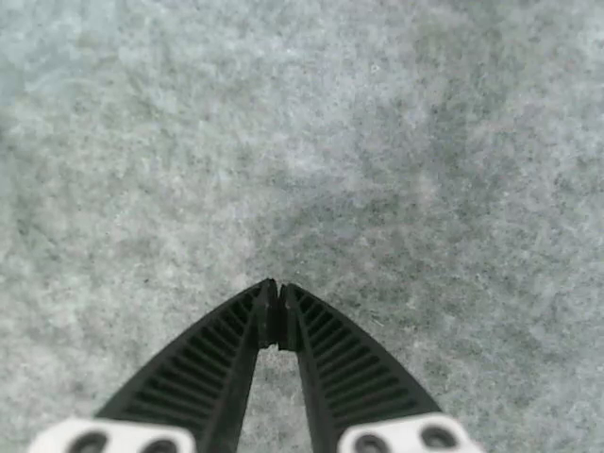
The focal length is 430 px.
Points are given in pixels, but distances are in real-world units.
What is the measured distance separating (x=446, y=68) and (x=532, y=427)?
0.397ft

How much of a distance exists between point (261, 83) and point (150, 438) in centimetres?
9.8

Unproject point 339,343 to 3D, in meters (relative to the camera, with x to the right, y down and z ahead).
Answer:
(0.010, 0.028, 0.098)

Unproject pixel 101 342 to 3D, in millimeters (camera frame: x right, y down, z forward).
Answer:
(-61, 38, 134)

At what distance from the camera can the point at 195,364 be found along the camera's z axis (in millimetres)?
92

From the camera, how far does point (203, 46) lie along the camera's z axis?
128 mm

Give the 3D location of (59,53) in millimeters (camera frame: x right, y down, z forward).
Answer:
(-70, -49, 126)

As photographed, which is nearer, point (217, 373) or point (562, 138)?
point (217, 373)

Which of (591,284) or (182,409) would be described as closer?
(182,409)

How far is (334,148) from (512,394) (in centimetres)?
10.0

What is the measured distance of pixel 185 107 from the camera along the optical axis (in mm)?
129

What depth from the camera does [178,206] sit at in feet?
0.43

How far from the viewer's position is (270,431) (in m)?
0.14

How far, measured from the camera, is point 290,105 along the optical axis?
5.14 inches

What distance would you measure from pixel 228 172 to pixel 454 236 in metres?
0.07

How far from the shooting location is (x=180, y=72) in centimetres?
12.8

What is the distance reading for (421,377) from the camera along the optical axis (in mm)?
140

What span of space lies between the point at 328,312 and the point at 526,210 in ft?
0.25

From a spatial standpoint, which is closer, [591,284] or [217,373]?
[217,373]

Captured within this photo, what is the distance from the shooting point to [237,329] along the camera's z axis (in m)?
0.11

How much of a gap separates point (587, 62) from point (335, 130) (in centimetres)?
8.2
